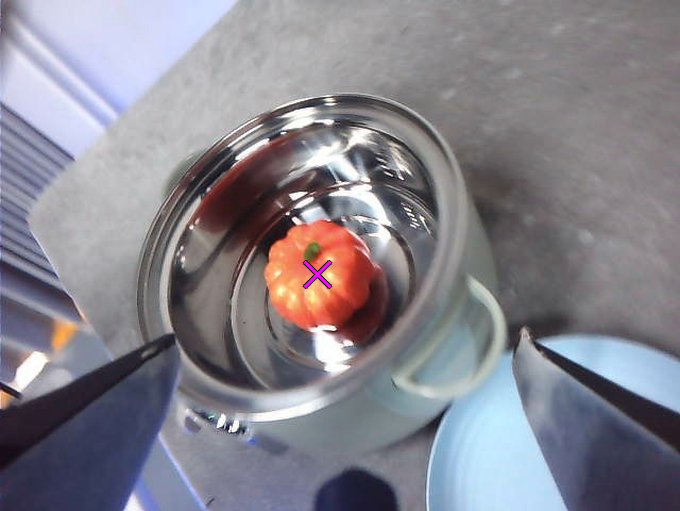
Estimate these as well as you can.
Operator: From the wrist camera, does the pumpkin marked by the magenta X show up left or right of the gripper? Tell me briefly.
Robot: Going by the photo, left.
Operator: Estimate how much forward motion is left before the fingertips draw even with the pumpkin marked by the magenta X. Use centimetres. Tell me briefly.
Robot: Still 18.7 cm.
